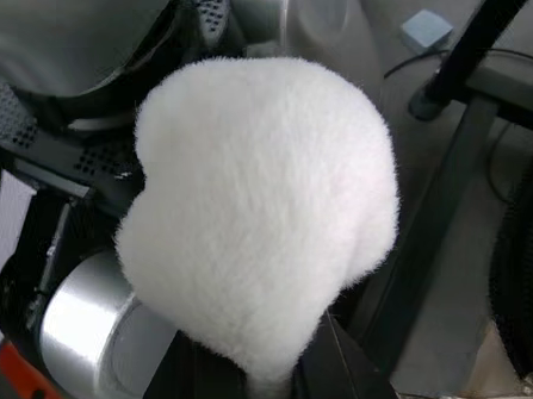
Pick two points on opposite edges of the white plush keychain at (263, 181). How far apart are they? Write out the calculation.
Physical span ≈ 4.2 cm
Opposite edges: (178, 327), (329, 69)
Span in pixels = √((329 - 178)² + (327 - 69)²) = 299 px
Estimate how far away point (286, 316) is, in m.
0.06
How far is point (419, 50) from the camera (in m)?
0.87
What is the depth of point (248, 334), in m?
0.06
